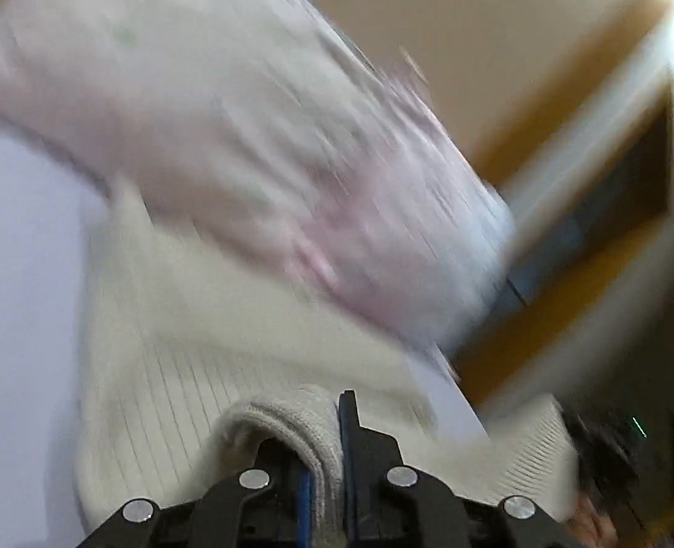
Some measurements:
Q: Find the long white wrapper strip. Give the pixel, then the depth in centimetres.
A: No long white wrapper strip in this image
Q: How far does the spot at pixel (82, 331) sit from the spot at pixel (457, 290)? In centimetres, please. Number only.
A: 61.4
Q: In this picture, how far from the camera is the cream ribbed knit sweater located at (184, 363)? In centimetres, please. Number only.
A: 25.1
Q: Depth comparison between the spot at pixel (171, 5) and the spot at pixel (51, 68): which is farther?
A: spot at pixel (171, 5)
